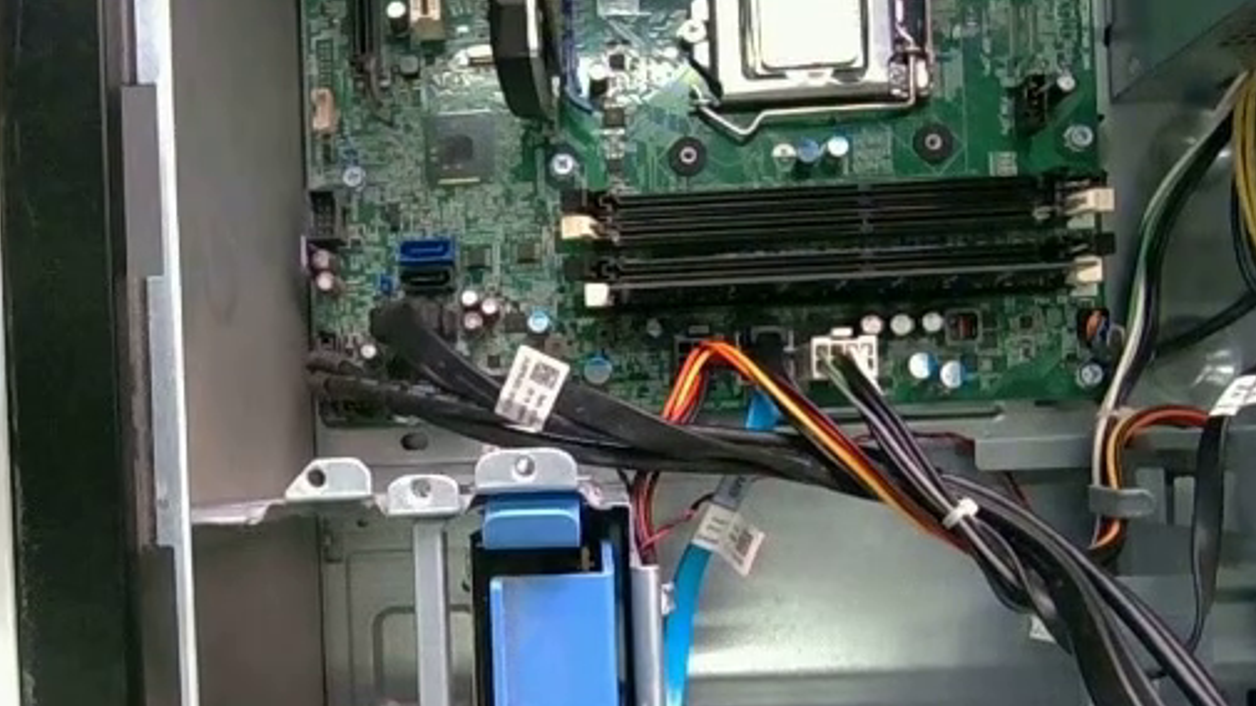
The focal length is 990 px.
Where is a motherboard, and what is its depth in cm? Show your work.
Location: (642, 108)
Endpoints: (309, 131), (1098, 131)
Apparent span = 1098 - 309 = 789 px
Real span ≈ 24.2 cm
Depth = focal length × real span / apparent span = 990 × 24.2 / 789 = 30.4 cm
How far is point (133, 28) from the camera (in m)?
0.160
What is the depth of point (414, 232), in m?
0.309
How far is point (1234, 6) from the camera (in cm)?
24.6
